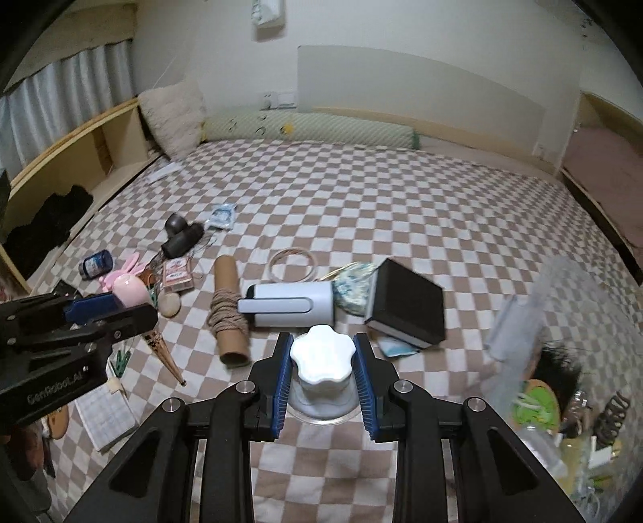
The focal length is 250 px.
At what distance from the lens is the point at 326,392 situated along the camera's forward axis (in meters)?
0.101

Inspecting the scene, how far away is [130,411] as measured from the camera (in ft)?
0.783

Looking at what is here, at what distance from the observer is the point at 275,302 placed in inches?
13.05

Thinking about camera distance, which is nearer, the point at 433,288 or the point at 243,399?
the point at 243,399

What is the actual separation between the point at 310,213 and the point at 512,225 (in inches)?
22.17

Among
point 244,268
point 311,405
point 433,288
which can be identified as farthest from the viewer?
point 244,268

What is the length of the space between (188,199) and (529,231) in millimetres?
990

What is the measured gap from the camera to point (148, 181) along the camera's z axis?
65.7cm

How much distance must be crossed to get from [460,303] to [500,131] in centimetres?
100.6

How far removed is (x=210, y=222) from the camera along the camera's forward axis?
504mm

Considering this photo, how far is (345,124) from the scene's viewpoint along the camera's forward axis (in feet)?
2.703

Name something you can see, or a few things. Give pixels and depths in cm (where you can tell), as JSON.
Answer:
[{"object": "white flower-shaped lid", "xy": [322, 353], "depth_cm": 10.1}, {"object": "clear plastic container", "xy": [540, 448]}, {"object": "clear jar", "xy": [322, 402]}]

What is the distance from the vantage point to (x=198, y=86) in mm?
784

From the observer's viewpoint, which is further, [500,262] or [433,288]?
[500,262]

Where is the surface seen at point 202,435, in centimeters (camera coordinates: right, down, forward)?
(-4.0, 5.3, 6.3)

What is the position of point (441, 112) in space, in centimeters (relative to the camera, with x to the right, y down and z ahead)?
(50.6, -70.1, 80.3)

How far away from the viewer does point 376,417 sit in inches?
2.66

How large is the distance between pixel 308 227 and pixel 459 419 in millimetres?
484
